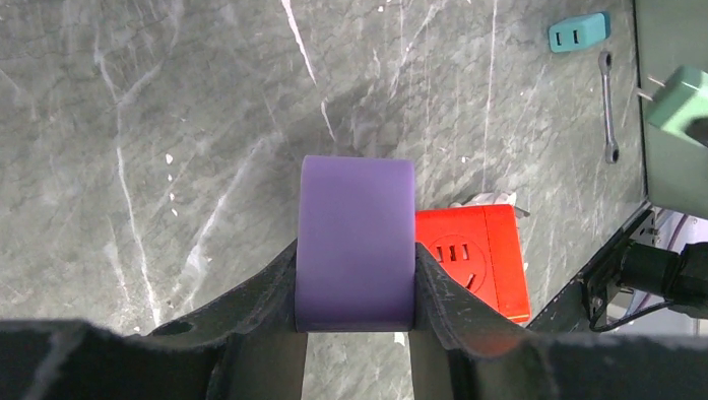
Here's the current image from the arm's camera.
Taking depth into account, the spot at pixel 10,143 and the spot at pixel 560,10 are 45.4 cm apart.
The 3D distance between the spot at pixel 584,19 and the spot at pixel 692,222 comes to 55.8 cm.
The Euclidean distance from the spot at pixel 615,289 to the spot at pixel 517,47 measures 38.2 cm.
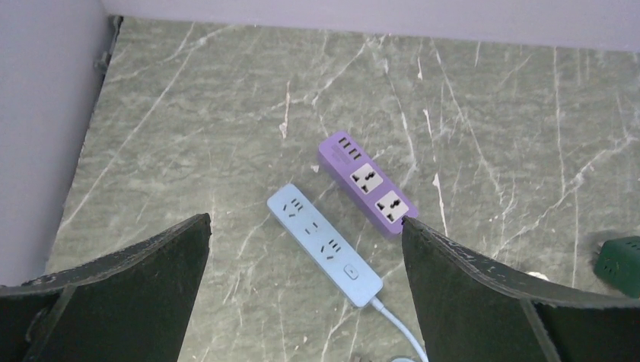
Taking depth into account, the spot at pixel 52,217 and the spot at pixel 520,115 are 71.0 cm apart.
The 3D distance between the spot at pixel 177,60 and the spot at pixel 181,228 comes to 48.8 cm.
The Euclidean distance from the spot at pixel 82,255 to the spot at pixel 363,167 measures 36.9 cm.
